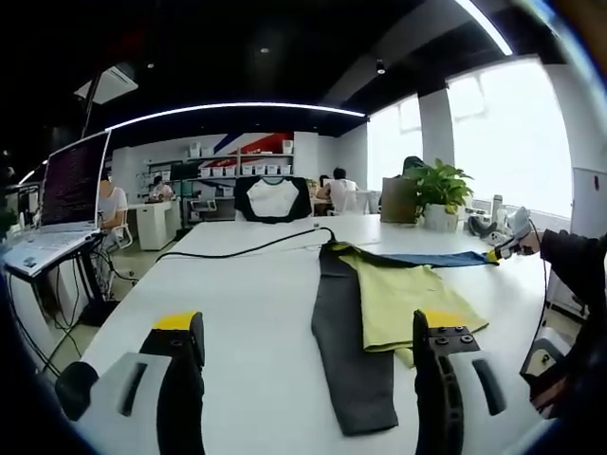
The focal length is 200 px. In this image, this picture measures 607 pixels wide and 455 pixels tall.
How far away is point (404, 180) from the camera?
0.982 metres

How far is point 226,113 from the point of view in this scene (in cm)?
396.9

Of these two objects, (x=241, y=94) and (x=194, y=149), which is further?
(x=194, y=149)

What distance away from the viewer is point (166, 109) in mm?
2890

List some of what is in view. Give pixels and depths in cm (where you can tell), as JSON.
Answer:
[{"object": "black cable", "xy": [231, 255]}, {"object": "dark sleeve", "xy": [349, 350], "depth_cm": 19.8}]

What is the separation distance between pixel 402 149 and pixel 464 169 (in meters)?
1.404

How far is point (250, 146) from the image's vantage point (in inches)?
194.24

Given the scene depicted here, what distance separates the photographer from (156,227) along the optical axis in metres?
2.439

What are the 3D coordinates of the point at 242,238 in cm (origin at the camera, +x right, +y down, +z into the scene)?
(-25.2, 4.8, 71.6)

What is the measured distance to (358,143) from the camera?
4.510m

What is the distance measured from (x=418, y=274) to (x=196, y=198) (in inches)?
200.58

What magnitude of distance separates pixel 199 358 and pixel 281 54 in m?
3.177

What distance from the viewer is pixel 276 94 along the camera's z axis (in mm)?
3338

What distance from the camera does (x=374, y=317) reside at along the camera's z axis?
0.249m

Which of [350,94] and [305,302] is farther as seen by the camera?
[350,94]

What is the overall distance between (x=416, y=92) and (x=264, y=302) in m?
3.655

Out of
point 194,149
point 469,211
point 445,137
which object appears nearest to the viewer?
point 469,211

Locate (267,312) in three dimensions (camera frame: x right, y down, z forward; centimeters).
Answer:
(-6.4, 13.3, 28.1)
